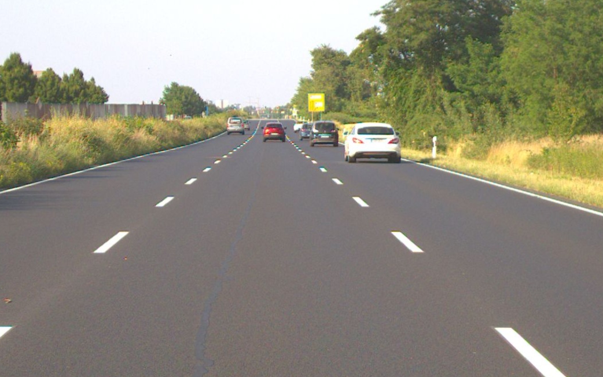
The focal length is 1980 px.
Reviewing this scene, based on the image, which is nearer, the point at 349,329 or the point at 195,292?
the point at 349,329

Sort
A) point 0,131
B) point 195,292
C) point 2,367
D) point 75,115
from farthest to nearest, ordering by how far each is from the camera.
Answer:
point 75,115
point 0,131
point 195,292
point 2,367

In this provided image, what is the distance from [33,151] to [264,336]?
34081 millimetres

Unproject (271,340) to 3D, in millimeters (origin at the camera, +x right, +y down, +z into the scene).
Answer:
(-204, 1032, 13549)

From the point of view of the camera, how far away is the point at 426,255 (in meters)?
21.9

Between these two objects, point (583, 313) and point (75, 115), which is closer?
point (583, 313)

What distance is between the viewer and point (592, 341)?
44.8ft

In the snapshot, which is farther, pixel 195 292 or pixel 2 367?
pixel 195 292

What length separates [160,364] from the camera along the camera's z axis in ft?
40.3

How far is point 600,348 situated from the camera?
43.4ft

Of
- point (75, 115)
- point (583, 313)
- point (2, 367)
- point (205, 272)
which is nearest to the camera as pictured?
point (2, 367)

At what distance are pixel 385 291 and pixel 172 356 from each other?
16.6 feet

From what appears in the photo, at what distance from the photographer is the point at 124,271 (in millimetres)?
19325

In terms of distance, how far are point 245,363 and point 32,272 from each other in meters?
7.25

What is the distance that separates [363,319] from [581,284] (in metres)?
3.75

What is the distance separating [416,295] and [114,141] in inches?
2190

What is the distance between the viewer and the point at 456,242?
24111mm

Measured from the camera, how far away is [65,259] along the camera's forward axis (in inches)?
829

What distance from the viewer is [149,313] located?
1531cm

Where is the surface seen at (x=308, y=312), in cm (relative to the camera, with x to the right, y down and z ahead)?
(6, 96, 1547)

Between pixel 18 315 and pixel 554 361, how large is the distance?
4.68 m

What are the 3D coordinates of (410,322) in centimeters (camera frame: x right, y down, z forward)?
(80, 99, 1469)

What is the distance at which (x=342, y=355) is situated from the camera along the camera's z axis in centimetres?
1270
